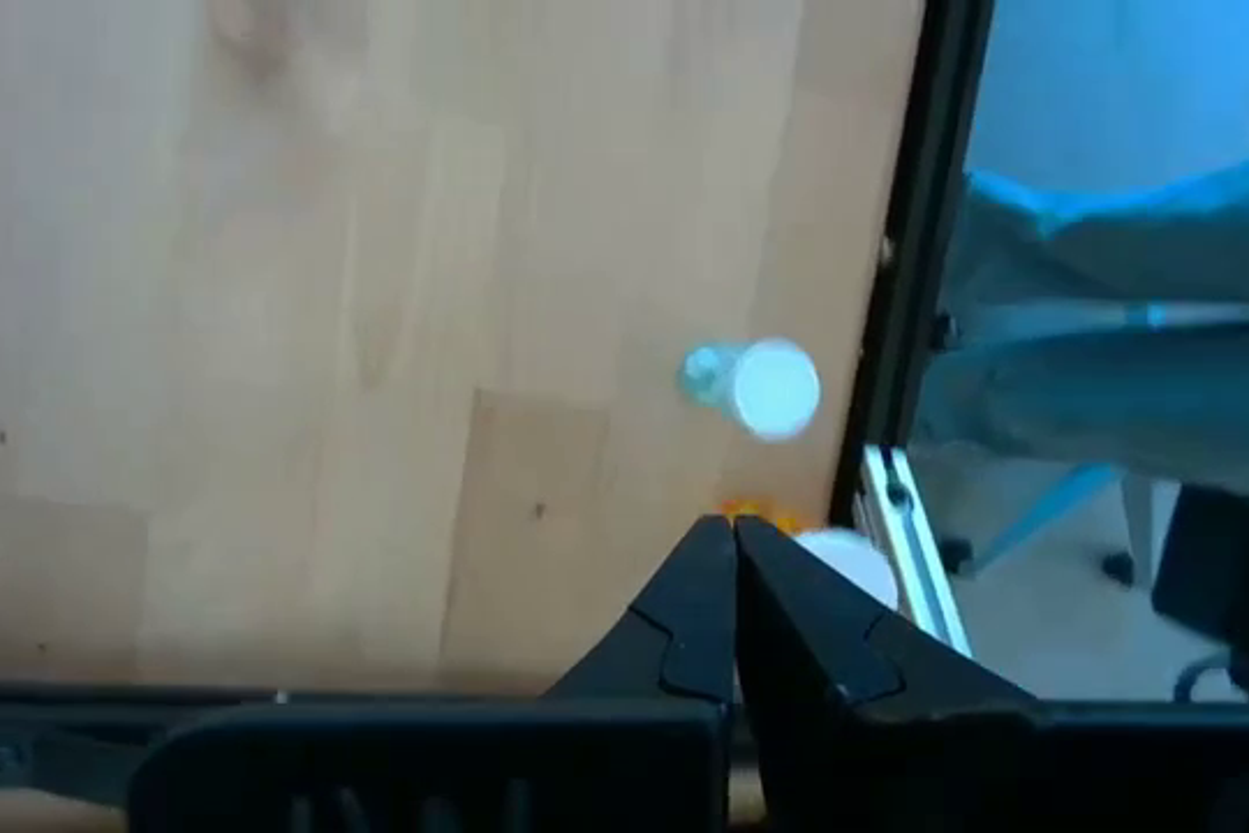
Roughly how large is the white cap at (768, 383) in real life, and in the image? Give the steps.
Physical size ≈ 2.7 cm
Endpoints: (739, 359), (810, 419)
Apparent size = √((810 − 739)² + (419 − 359)²) = 93 px
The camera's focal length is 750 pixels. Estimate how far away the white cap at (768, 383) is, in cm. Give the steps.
Depth = focal length × physical size / apparent size = 750 × 2.7 / 93 = 21.8 cm
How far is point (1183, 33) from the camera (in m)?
1.319
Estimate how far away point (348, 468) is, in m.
0.249
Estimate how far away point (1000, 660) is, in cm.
141.1
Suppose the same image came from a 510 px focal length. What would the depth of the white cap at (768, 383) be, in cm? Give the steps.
Depth = focal length × physical size / apparent size = 510 × 2.7 / 93 = 14.8 cm
